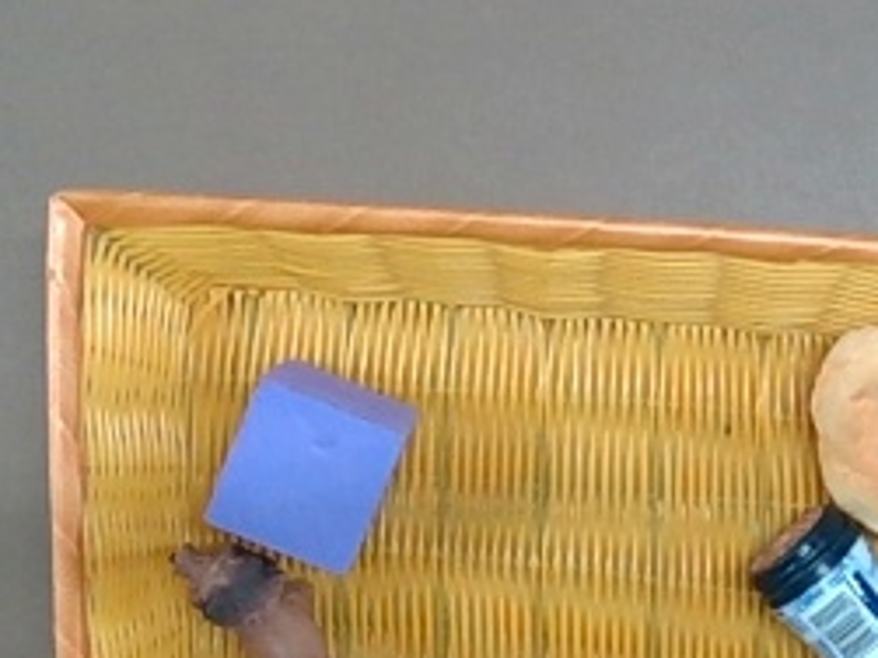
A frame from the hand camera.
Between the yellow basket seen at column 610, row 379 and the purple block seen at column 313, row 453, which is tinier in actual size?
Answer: purple block
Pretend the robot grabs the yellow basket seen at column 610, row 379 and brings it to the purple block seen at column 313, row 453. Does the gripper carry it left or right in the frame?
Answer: left
